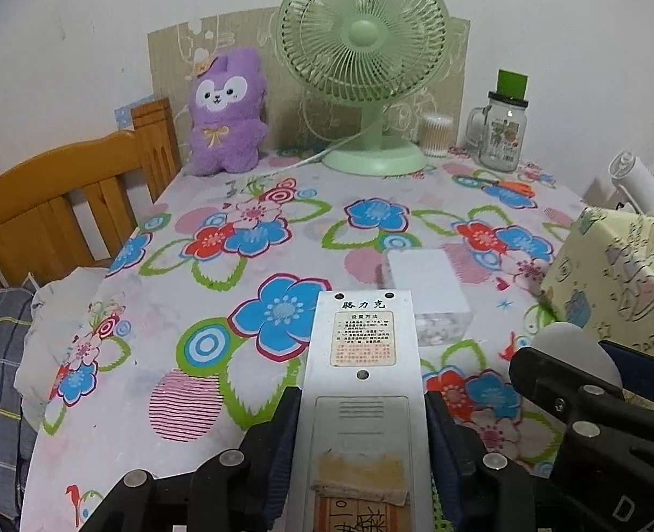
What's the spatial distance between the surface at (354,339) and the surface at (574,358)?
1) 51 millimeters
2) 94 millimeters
2) 94 millimeters
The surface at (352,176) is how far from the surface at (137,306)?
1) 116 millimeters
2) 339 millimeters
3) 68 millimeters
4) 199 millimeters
2) 339 millimeters
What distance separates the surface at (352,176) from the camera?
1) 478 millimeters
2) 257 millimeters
1) 478 millimeters
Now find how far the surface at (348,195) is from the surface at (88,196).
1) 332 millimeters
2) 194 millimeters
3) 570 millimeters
3) 570 millimeters
